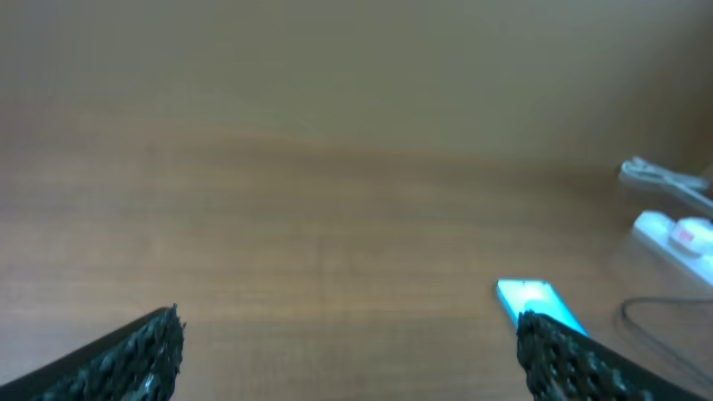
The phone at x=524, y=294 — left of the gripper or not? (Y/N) N
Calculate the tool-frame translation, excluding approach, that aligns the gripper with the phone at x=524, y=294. You'd move 6.9 inches to the right and 7.2 inches down.
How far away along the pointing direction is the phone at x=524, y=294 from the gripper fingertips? Looks like 8.9 inches.
